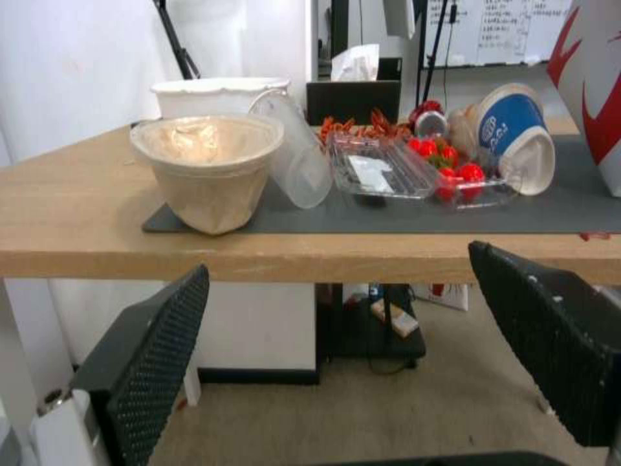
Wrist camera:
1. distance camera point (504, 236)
Close to 28.2 cm.
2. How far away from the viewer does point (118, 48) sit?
About 82.1 cm.
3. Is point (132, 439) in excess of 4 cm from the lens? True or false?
True
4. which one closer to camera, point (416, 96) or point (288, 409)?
I'd say point (288, 409).
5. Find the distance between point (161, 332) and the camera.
8.4 cm from the camera.
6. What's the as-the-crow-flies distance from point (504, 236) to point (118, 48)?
approx 95.0 cm
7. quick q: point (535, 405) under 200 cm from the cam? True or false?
True
